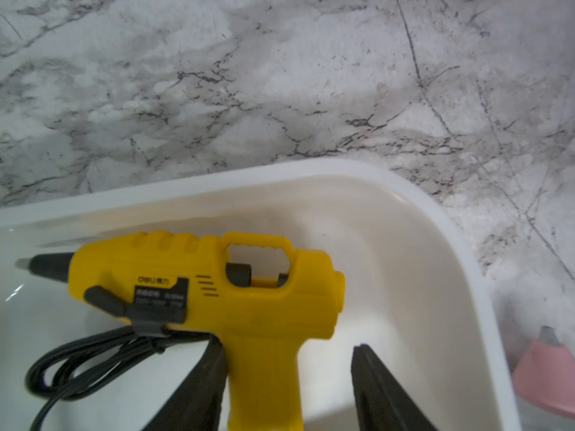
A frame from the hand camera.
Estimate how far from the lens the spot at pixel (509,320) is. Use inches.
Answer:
about 5.0 inches
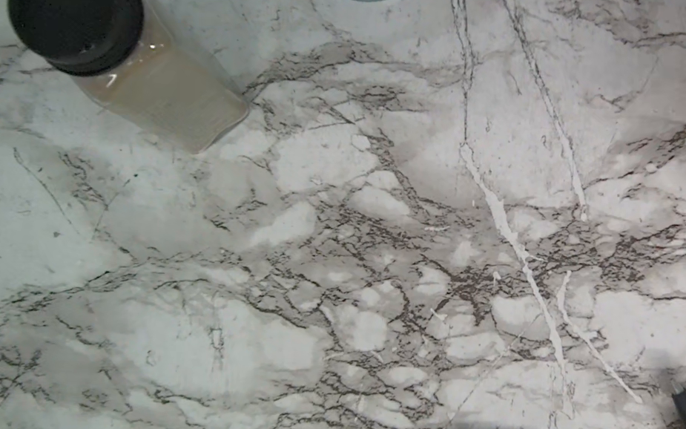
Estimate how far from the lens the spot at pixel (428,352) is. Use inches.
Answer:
about 10.5 inches
